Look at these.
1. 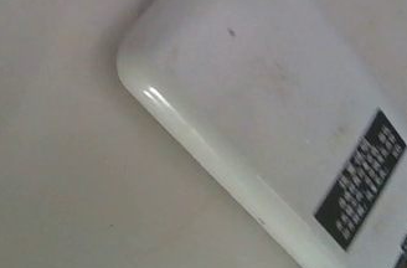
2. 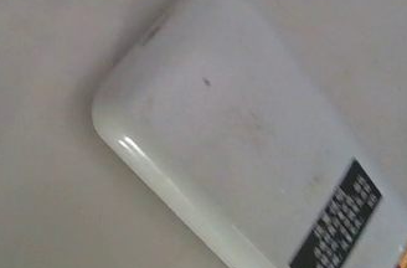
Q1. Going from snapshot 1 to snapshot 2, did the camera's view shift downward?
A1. No.

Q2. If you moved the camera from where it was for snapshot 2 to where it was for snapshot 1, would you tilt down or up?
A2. Down.

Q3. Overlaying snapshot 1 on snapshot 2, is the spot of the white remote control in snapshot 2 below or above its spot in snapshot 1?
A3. Below.

